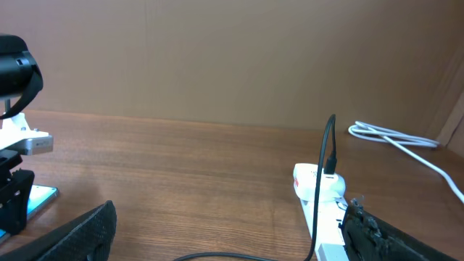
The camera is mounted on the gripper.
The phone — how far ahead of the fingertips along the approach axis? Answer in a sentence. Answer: The phone is 8.0 inches ahead.
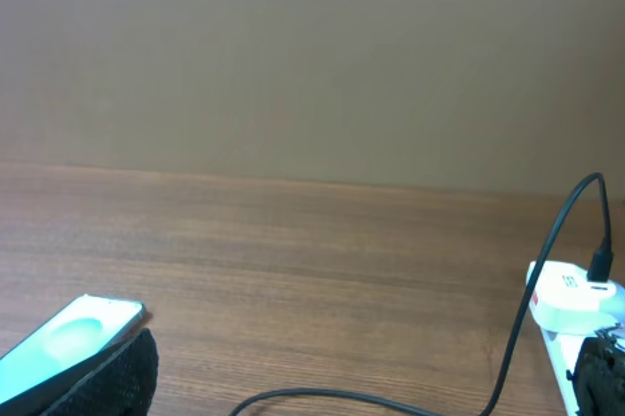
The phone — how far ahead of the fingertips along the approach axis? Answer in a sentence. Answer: The phone is 8.3 inches ahead.
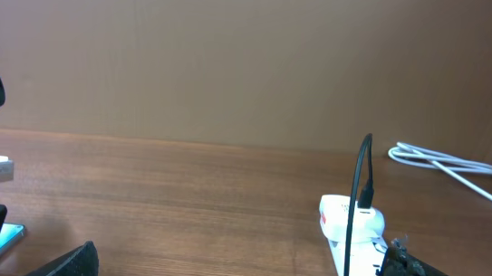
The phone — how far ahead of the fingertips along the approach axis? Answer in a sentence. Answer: The phone is 7.9 inches ahead.
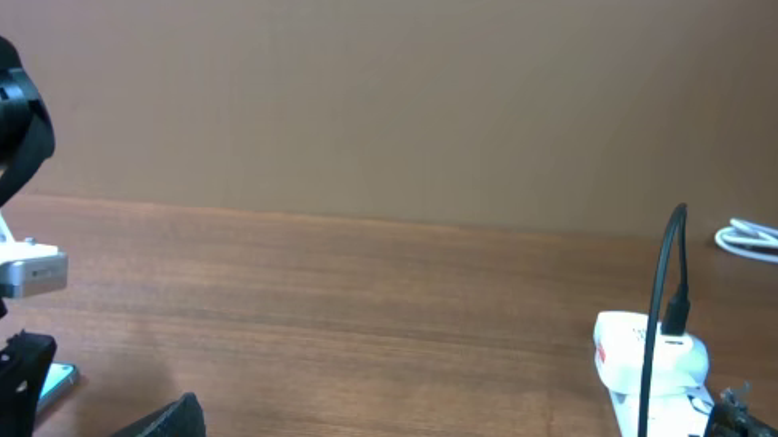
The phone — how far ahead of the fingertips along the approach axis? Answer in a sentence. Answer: The phone is 8.1 inches ahead.
